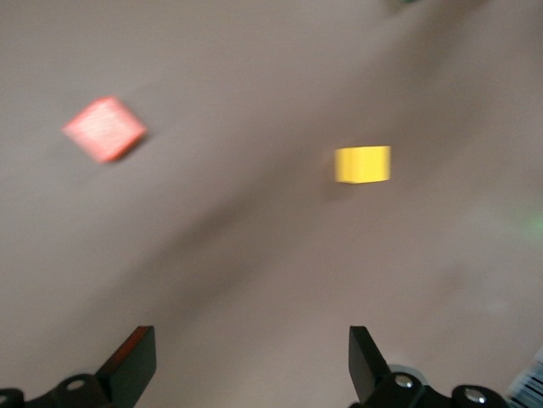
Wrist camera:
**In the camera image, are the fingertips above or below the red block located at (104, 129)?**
below

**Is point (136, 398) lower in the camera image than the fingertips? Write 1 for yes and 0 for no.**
1

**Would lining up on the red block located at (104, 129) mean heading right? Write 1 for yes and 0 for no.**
0

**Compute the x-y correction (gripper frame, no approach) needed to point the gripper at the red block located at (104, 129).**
left: 0.167 m, then up: 0.128 m

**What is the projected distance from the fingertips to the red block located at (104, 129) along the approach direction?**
around 0.188 m

